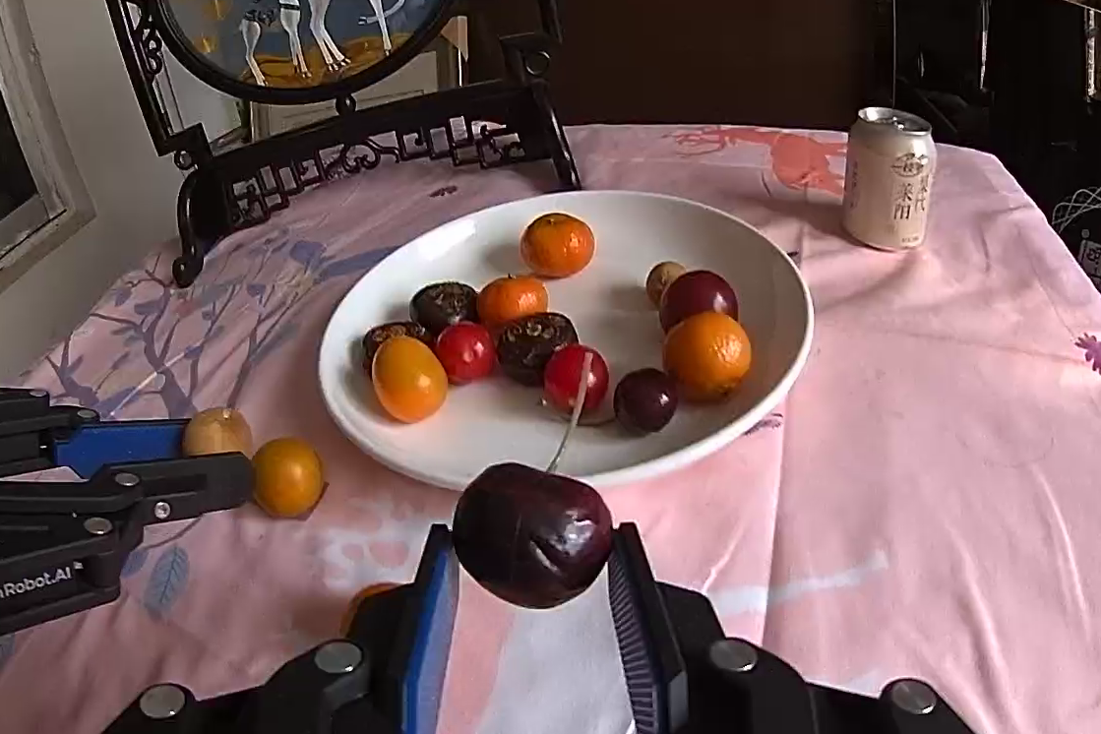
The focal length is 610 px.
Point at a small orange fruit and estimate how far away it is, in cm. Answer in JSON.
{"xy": [706, 353], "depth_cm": 25.1}
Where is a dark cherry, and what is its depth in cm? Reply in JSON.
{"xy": [532, 535], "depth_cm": 10.7}
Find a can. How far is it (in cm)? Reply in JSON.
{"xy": [882, 207], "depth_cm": 34.4}
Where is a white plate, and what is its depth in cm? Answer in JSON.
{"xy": [494, 419], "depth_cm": 28.6}
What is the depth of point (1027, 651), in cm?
15.2
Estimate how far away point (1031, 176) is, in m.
0.754
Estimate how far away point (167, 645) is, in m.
0.215
